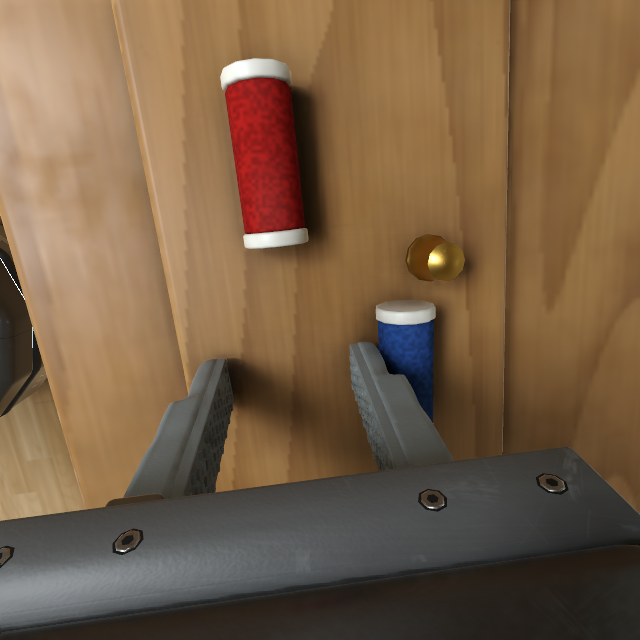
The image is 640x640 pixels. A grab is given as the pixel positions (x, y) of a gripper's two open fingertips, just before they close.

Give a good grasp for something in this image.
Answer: [[204, 171], [328, 158]]

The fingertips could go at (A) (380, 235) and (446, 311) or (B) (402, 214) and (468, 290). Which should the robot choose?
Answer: B

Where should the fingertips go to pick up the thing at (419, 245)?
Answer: [[387, 245], [474, 266]]

